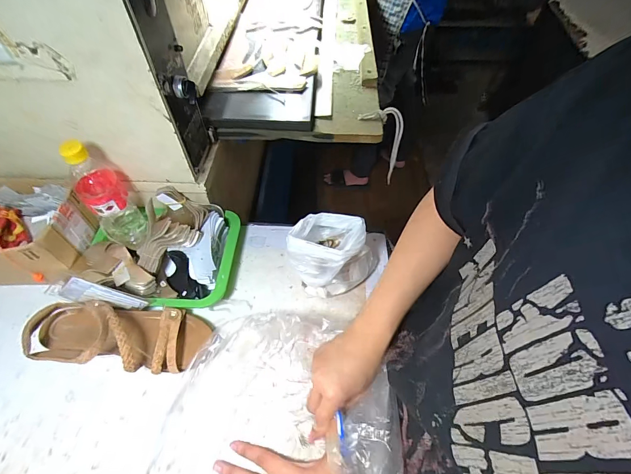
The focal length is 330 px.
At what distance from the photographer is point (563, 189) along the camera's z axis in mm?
233

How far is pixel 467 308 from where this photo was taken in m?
0.323

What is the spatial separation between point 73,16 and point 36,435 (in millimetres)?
530

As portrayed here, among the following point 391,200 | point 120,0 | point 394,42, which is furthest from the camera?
point 391,200

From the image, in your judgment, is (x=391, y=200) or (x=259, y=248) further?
(x=391, y=200)

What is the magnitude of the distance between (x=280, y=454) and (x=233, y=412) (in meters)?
0.086

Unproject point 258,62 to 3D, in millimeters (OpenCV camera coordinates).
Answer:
(-125, -384, 730)

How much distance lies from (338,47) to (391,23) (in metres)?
0.441

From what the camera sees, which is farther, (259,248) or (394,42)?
(394,42)

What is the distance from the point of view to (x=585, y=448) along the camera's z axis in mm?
185

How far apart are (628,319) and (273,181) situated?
166.0 centimetres

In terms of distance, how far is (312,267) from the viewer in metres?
0.490

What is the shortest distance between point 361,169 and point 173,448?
1.552 m

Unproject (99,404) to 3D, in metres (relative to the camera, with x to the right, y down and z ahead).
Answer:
(-0.311, 0.240, 0.476)

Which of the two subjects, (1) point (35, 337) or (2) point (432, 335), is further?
(1) point (35, 337)

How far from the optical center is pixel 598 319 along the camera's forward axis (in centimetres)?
18.8

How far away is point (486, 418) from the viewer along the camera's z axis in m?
0.260

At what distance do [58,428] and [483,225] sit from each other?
603mm

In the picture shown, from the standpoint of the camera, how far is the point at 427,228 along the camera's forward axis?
0.415m

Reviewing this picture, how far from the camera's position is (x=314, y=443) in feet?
1.431

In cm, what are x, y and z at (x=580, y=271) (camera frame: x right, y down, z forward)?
(16.4, 2.2, 20.5)

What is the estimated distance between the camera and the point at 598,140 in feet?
0.676

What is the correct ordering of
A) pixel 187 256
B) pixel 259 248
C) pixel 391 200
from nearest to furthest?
pixel 187 256
pixel 259 248
pixel 391 200
